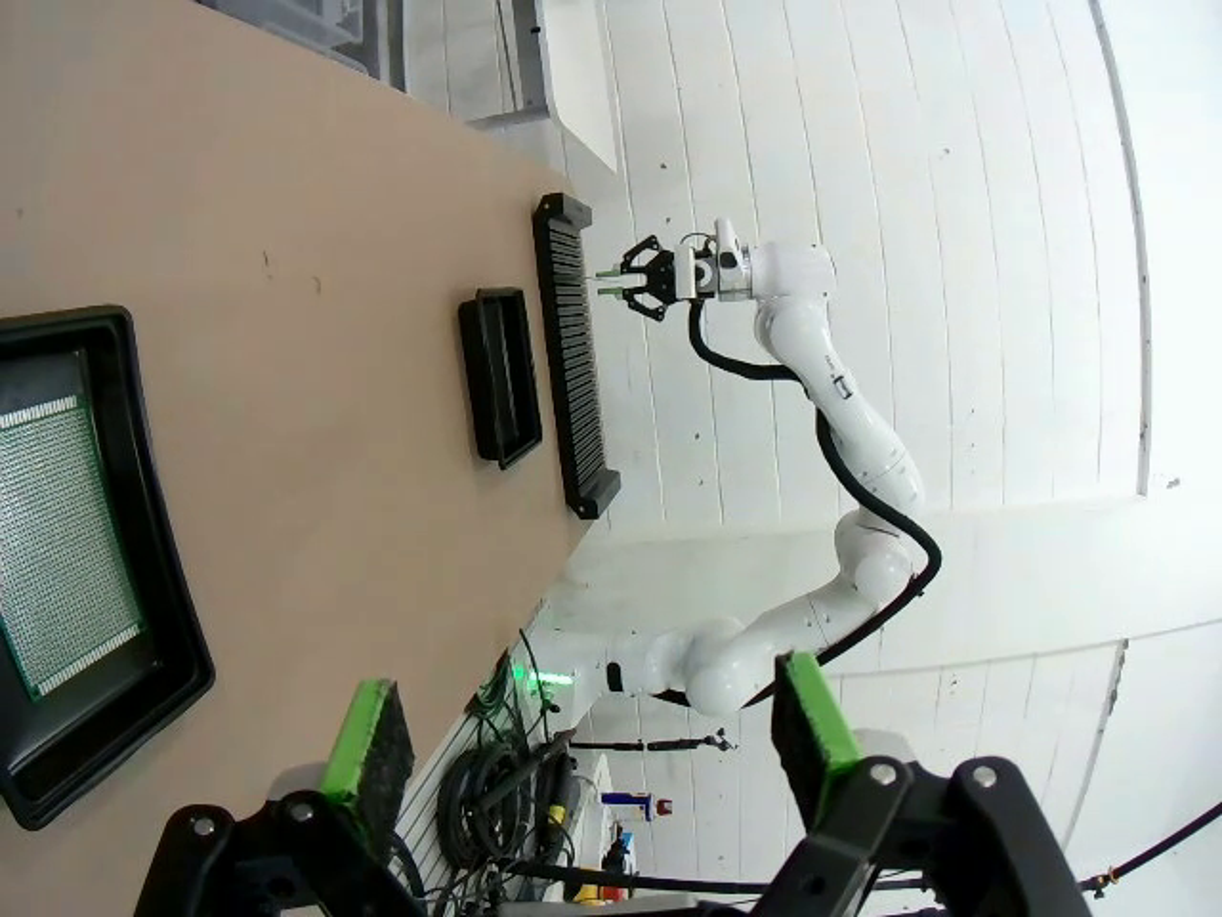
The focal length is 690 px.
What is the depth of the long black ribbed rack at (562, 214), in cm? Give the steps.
Physical size ≈ 48.0 cm
Edges: (559, 193), (594, 517)
Size in the image = sqrt((594 - 559)^2 + (517 - 193)^2) = 326 px
Depth = focal length * physical size / size in the image = 690 * 48.0 / 326 = 101.6 cm
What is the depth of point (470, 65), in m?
2.077
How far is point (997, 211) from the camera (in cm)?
174.3
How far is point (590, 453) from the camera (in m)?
1.090
